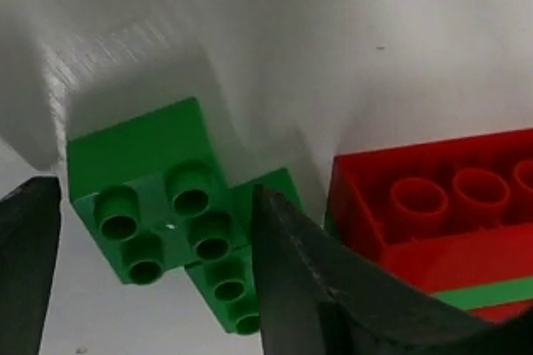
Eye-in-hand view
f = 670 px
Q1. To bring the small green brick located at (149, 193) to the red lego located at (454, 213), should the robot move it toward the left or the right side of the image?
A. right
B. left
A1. A. right

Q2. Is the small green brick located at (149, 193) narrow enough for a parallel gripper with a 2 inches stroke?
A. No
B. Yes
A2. B. Yes

